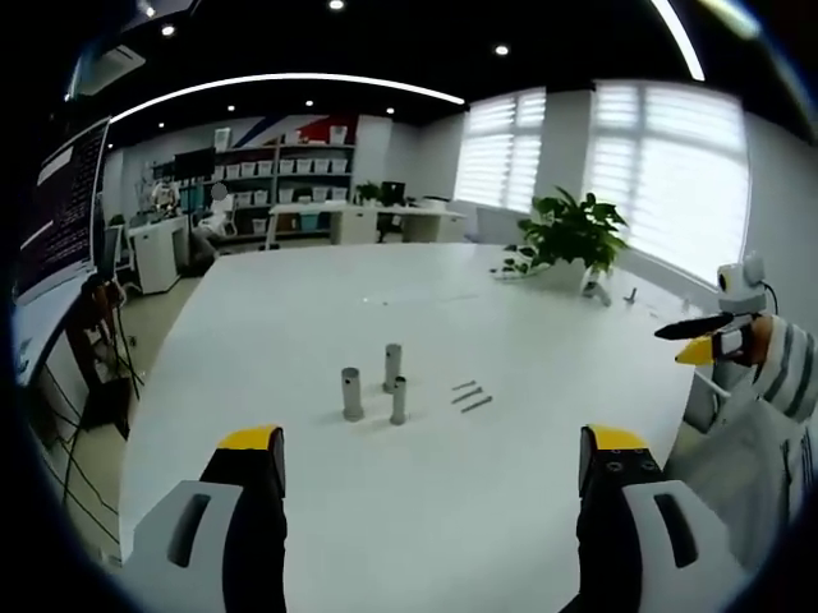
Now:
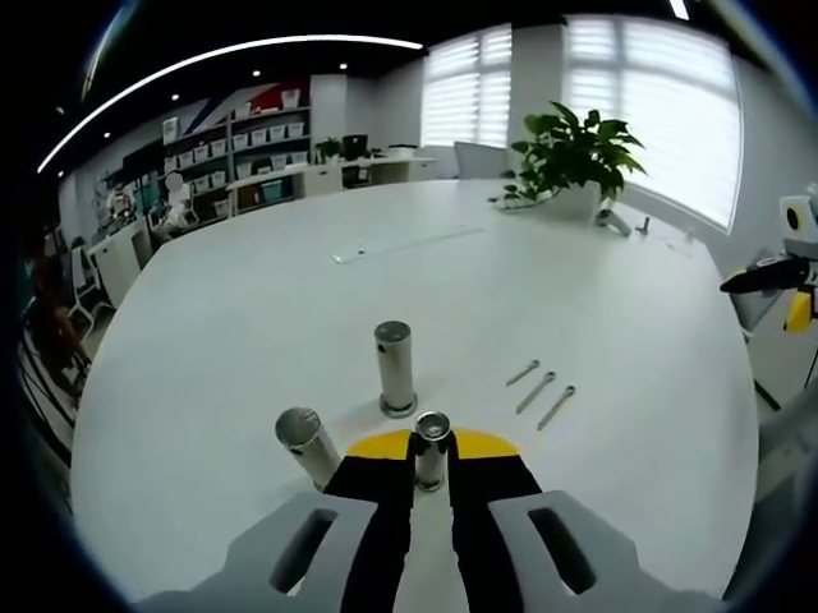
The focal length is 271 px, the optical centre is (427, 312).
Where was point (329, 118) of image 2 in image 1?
[371, 160]
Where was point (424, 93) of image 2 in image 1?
[462, 149]
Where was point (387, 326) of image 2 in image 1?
[392, 345]
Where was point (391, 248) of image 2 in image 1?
[405, 302]
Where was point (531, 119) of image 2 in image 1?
[535, 200]
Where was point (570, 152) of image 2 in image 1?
[565, 231]
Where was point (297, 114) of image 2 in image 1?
[342, 150]
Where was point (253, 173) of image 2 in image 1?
[294, 199]
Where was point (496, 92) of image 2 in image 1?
[526, 155]
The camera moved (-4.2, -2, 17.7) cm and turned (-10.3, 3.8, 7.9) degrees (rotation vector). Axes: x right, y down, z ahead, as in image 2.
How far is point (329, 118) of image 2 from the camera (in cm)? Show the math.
Match in image 1: (371, 160)
Lens distortion: too large to triangulate
Estimated depth ≈ 379.8 cm
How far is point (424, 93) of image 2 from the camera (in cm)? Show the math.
Match in image 1: (462, 149)
Lens distortion: too large to triangulate
Estimated depth ≈ 316.1 cm
